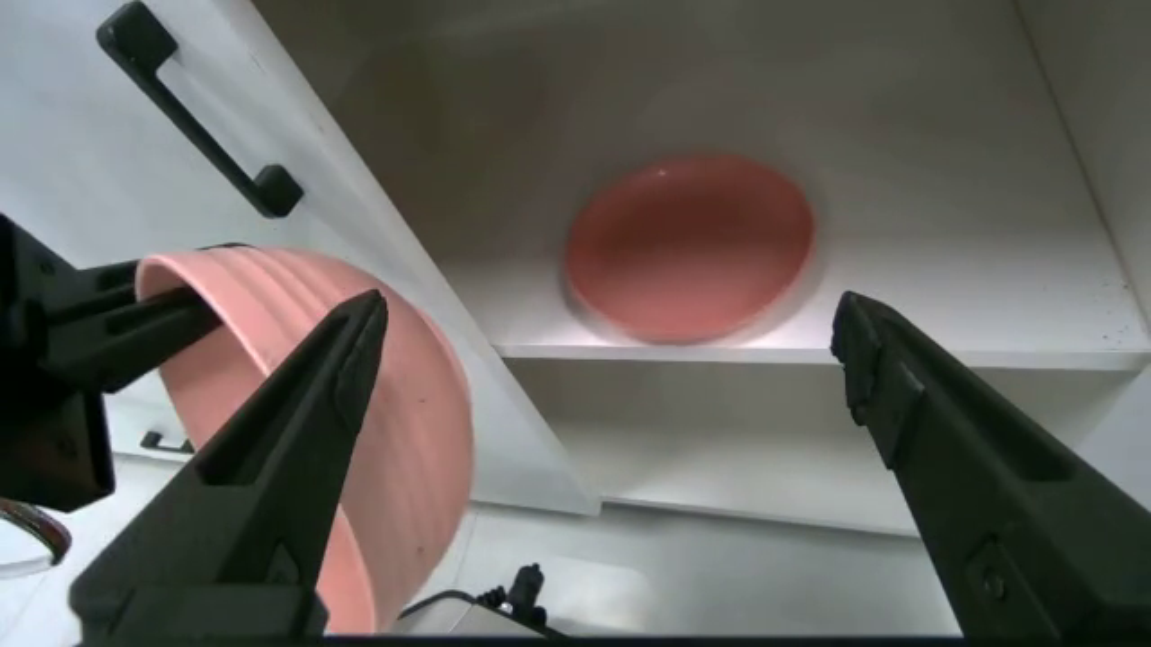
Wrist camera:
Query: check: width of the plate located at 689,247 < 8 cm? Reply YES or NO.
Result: NO
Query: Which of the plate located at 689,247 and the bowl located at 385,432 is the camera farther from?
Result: The plate is further.
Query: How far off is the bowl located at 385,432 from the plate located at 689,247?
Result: 11.2 in
